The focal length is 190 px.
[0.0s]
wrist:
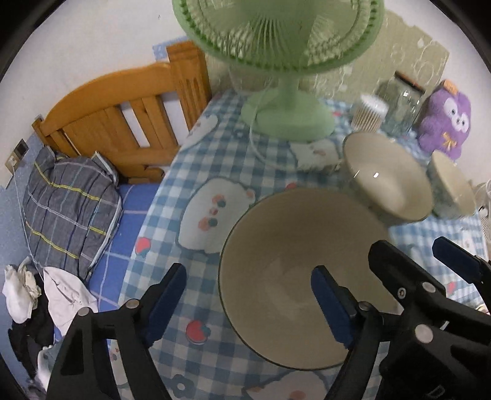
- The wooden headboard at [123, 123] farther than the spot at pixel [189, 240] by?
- 257 millimetres.
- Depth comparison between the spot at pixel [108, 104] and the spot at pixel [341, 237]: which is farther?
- The spot at pixel [108, 104].
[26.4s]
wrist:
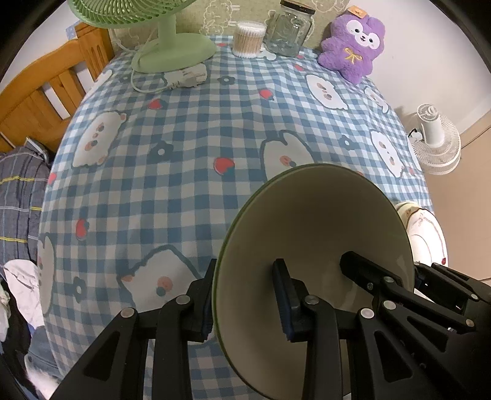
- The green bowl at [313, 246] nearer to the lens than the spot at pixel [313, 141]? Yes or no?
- Yes.
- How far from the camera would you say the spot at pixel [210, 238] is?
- 174 millimetres.
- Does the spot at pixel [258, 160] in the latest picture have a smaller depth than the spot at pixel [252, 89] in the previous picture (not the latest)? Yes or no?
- Yes.
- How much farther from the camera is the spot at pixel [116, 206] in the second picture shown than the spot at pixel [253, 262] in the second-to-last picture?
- 37 millimetres.
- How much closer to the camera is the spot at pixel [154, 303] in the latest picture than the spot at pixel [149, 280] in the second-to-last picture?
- 24 millimetres.
